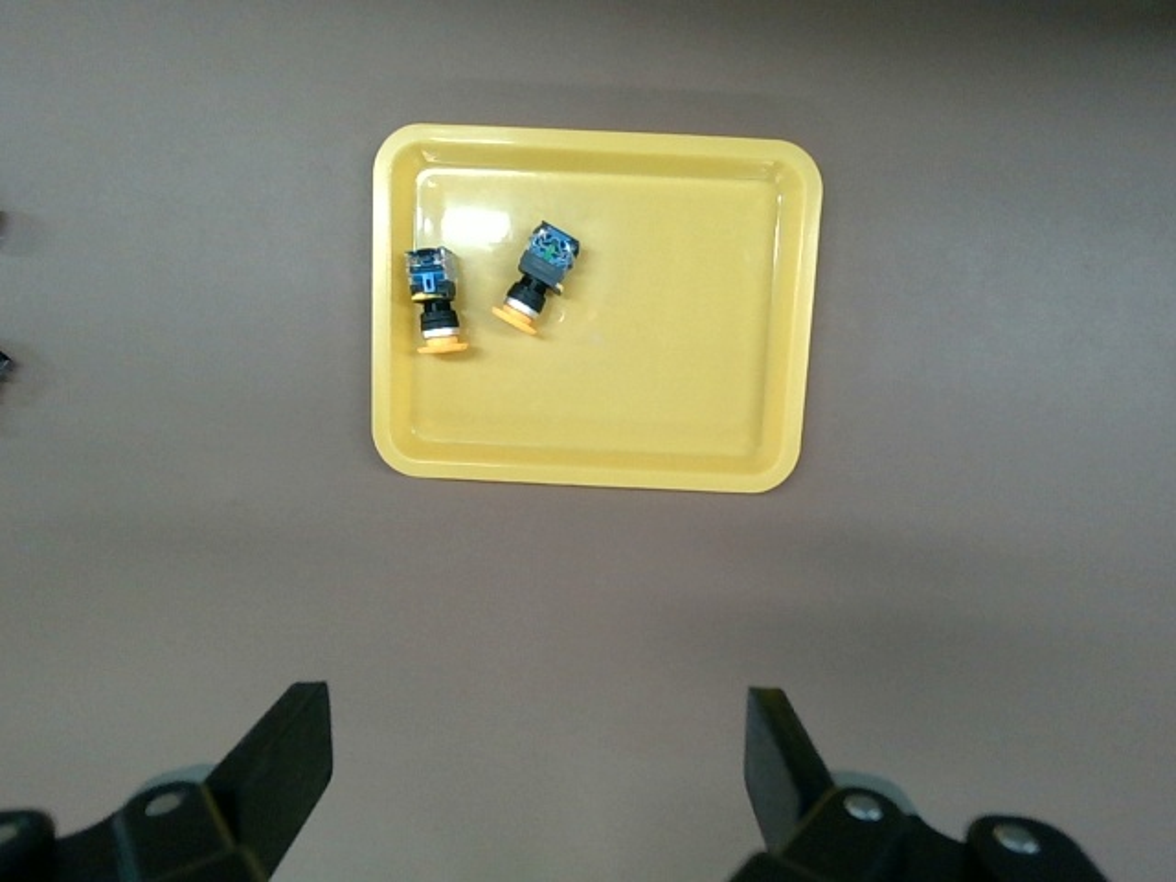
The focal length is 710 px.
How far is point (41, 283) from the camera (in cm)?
57.0
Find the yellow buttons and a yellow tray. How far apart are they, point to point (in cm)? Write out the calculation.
Yellow buttons: pixel (432, 296), depth: about 53.2 cm
Yellow tray: pixel (588, 467), depth: about 56.4 cm
Offset across the image: about 17.4 cm
Depth offset = 56.4 - 53.2 = 3.2 cm
Straight-line distance = sqrt(offset across the image^2 + depth offset^2) = sqrt(17.4^2 + 3.2^2) = 17.7 cm
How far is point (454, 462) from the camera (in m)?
0.564
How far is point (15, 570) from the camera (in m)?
0.605
